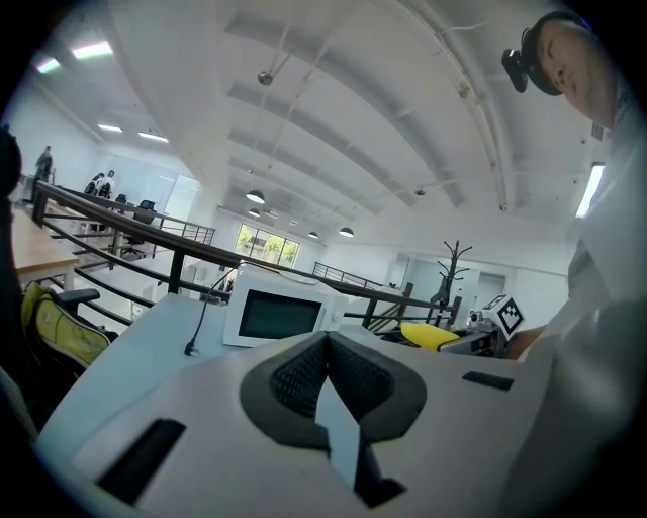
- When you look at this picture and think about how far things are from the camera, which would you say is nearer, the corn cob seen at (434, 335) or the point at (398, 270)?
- The corn cob seen at (434, 335)
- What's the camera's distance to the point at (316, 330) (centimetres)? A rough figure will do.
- 57 cm
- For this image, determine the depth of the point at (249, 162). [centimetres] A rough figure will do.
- 443 cm
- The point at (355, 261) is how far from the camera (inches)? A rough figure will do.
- 234 in
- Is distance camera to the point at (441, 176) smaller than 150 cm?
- No
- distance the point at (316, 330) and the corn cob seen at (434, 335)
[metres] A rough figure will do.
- 0.44 m
